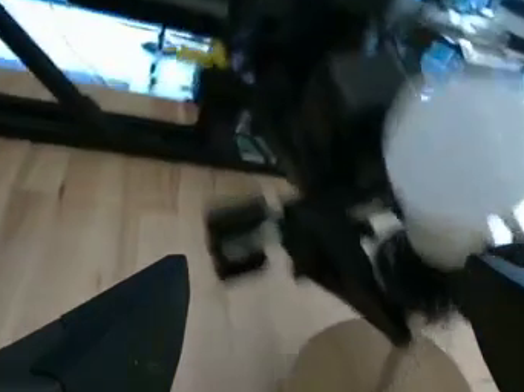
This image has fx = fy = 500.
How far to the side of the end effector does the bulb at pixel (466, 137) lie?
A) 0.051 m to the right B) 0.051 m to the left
A
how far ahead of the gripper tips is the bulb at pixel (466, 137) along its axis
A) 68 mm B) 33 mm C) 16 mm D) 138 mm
A
